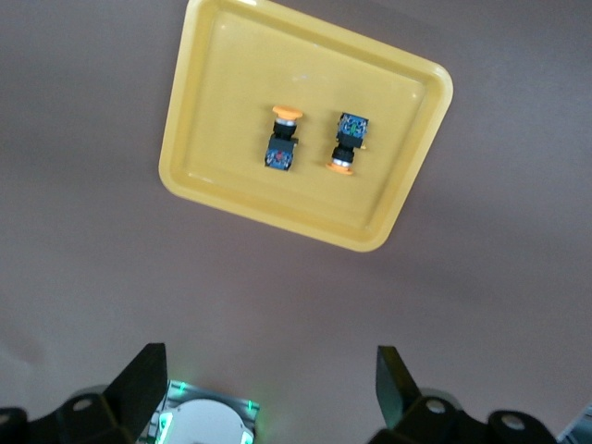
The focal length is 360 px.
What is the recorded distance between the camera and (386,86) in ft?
1.502

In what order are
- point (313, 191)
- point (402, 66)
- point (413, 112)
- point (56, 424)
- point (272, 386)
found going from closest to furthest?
point (56, 424) < point (402, 66) < point (413, 112) < point (313, 191) < point (272, 386)

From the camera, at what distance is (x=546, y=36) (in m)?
0.429

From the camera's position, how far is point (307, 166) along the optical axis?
0.503 m

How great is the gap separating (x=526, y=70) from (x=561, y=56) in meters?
0.040

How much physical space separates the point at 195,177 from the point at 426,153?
1.046ft

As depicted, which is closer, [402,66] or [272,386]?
[402,66]

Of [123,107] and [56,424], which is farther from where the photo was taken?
[123,107]

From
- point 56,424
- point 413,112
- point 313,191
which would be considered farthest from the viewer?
point 313,191

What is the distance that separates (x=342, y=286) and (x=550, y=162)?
13.49 inches

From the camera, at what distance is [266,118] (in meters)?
0.480

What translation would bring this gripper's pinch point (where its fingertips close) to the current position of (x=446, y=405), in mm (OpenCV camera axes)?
(54, -7, -61)

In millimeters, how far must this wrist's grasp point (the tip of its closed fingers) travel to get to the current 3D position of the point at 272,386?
557

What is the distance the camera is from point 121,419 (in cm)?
11.2

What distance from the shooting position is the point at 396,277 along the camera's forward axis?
0.563m

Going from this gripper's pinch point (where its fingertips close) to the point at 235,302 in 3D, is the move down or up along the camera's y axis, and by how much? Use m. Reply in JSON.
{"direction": "down", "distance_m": 0.070}

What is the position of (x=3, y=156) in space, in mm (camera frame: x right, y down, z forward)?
(-425, -96, 510)

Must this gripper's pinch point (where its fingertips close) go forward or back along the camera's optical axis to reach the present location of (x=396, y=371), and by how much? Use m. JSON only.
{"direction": "back", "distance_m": 0.039}

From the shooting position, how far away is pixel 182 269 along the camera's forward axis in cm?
57.2

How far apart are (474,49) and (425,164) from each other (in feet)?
0.491

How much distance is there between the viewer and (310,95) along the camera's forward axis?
1.530 feet

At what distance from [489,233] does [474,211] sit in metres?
0.046

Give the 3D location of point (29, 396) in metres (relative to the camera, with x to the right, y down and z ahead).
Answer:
(-0.528, 0.339, 0.697)

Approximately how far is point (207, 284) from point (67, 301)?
0.819 feet

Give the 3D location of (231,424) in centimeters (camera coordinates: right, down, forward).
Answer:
(-12.5, 37.7, 66.8)

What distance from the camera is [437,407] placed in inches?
4.03

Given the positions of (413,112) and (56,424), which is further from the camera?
(413,112)
